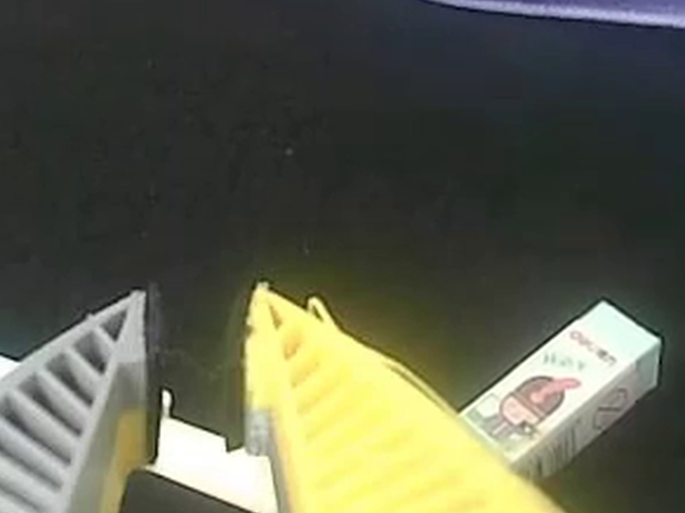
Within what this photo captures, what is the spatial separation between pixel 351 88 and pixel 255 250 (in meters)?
0.074

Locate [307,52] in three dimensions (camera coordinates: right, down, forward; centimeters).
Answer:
(-1.2, -7.0, 36.4)

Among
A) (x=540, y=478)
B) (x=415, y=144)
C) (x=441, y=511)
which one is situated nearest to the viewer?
(x=441, y=511)

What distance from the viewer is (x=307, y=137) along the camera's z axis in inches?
13.15

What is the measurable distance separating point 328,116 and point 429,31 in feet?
0.171

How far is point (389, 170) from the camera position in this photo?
1.039ft

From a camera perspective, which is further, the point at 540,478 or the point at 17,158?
the point at 17,158

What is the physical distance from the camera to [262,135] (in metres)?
0.338

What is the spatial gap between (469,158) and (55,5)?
190mm

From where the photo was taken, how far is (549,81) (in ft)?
1.093

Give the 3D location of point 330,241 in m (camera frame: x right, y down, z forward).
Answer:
(-0.003, -0.004, 0.300)

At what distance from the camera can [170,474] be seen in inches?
9.96

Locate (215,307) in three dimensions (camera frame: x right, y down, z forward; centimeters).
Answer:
(-3.4, 1.4, 29.0)

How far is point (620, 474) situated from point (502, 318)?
0.163ft

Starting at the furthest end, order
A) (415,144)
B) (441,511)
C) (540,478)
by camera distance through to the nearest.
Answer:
(415,144), (540,478), (441,511)

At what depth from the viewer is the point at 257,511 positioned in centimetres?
24.3

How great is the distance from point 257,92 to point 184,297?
0.090 metres

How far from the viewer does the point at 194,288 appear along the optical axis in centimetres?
29.7

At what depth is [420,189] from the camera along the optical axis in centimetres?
30.9

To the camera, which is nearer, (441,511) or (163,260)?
(441,511)

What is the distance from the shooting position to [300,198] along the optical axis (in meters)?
0.314
